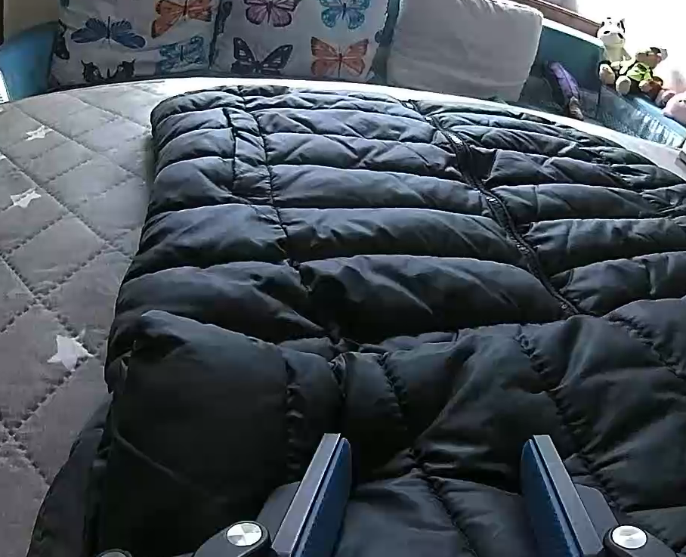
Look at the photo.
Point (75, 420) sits 0.16 metres from the camera.
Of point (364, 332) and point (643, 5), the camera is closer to point (364, 332).
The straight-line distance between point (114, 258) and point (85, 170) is 0.12 metres.
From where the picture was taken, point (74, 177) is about 0.30 metres away.
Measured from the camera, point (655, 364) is 0.15 metres away.
